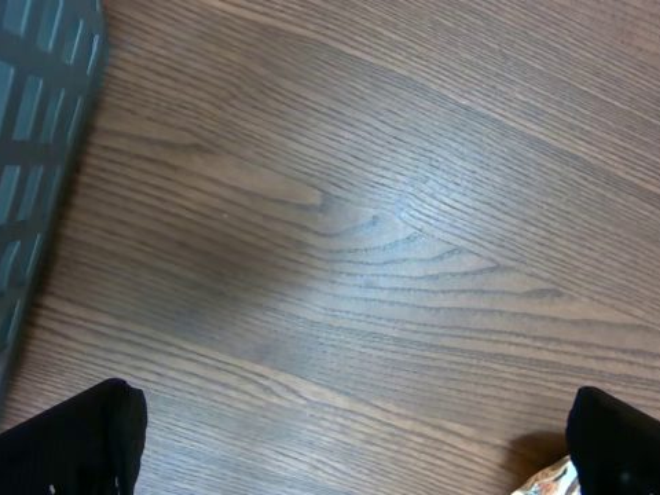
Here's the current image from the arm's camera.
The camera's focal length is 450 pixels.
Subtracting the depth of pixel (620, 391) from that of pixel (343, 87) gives -4.7cm.
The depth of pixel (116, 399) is 9.0cm.
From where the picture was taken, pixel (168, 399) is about 30.0cm away.
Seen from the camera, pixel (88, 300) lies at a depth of 28.7cm.
